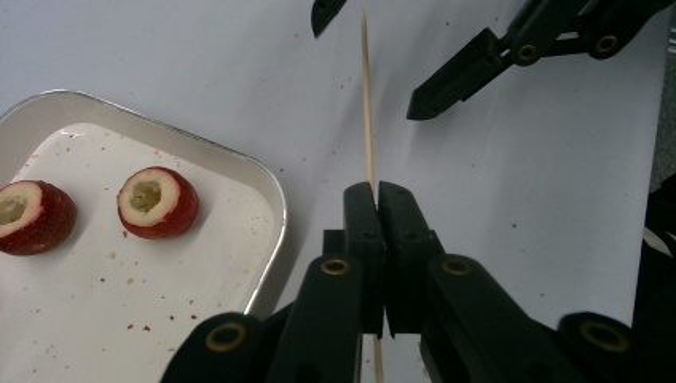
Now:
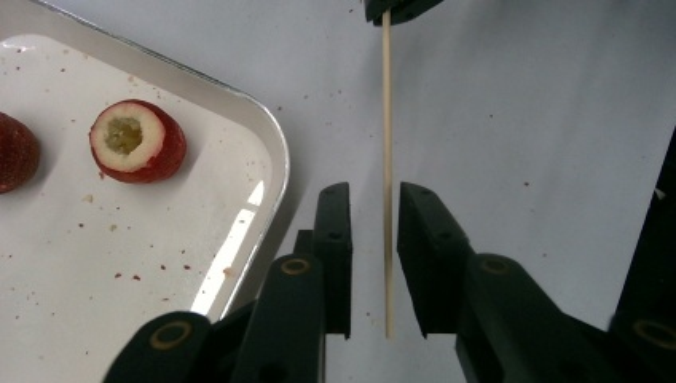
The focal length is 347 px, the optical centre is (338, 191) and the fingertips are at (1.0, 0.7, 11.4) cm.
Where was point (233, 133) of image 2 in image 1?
[240, 192]
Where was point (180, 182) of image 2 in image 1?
[192, 238]
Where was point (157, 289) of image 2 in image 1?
[164, 339]
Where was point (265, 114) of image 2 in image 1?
[266, 173]
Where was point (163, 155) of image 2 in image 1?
[177, 211]
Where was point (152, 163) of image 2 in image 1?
[167, 219]
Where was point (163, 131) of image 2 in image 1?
[178, 191]
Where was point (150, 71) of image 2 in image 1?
[172, 144]
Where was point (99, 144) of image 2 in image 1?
[124, 204]
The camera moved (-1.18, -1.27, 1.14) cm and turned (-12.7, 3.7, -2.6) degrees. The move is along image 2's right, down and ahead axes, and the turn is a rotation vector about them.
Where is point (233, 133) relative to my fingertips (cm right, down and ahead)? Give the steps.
In image 1: (240, 192)
Lens distortion: small
Corrected for the turn = (240, 192) rotated by (12.7, -3.7, 2.6) degrees = (214, 108)
Parallax in y = 108 - 133 = -25 px
Pixels from centre = 108 - 191 = -83 px
Depth = (focal length * move down - pixels from centre * move ahead) / parallax = (347 * (-1.27) - (-83) * 1.14) / (-25) = (-440.69 - (-94.62)) / (-25) = -346.07 / (-25) = 13.8 cm
Right of the camera = (x - centre x) * depth / focal length = (233 - 338) * 13.8 / 347 = -4.2 cm
Down from the camera = (y - centre y) * depth / focal length = (133 - 191) * 13.8 / 347 = -2.3 cm
From the fingertips = (right, down, depth) - fingertips = (-4.2, -2.3, 13.8) - (1.0, 0.7, 11.4) = (-5.2, -3.0, 2.4) cm
Between the fingers? no
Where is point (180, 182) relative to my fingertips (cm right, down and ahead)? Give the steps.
In image 1: (192, 238)
Lens distortion: small
Corrected for the turn = (192, 238) rotated by (12.7, -3.7, 2.6) degrees = (165, 154)
Parallax in y = 154 - 182 = -28 px
Pixels from centre = 154 - 191 = -37 px
Depth = (focal length * move down - pixels from centre * move ahead) / parallax = (347 * (-1.27) - (-37) * 1.14) / (-28) = (-440.69 - (-42.18)) / (-28) = -398.51 / (-28) = 14.2 cm
Right of the camera = (x - centre x) * depth / focal length = (180 - 338) * 14.2 / 347 = -6.5 cm
Down from the camera = (y - centre y) * depth / focal length = (182 - 191) * 14.2 / 347 = -0.4 cm
From the fingertips = (right, down, depth) - fingertips = (-6.5, -0.4, 14.2) - (1.0, 0.7, 11.4) = (-7.5, -1.1, 2.8) cm
Between the fingers? no
